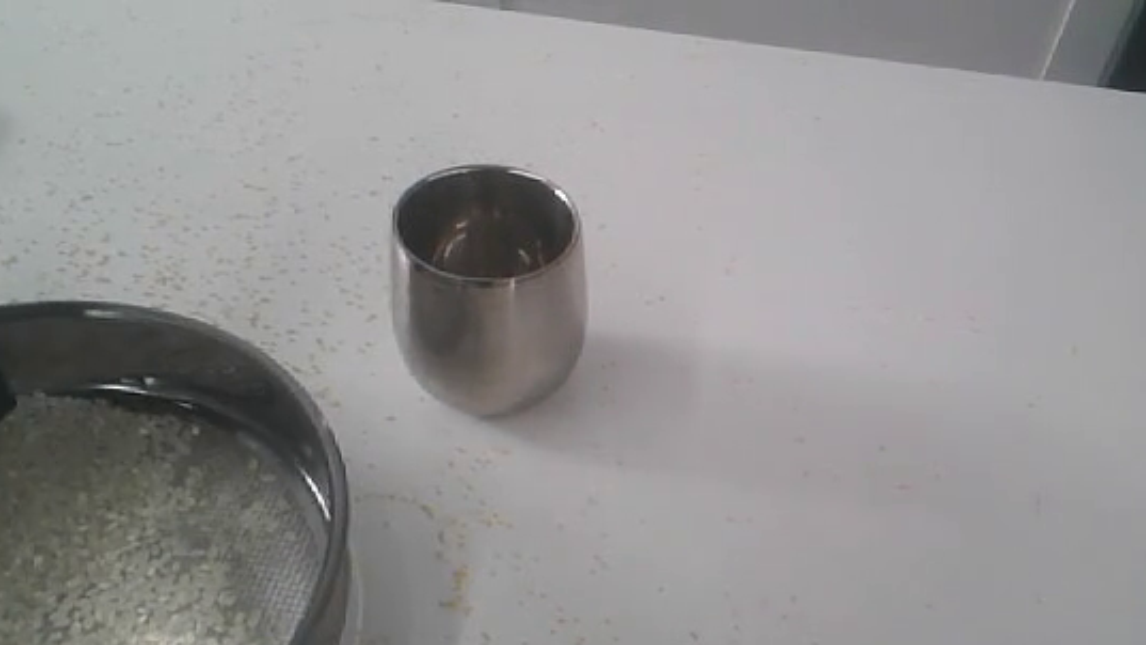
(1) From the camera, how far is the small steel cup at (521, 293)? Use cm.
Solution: 36.3 cm
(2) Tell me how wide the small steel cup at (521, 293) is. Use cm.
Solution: 6.9 cm
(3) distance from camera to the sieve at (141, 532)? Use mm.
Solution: 369 mm
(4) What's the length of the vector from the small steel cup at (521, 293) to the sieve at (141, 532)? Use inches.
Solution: 6.2 in
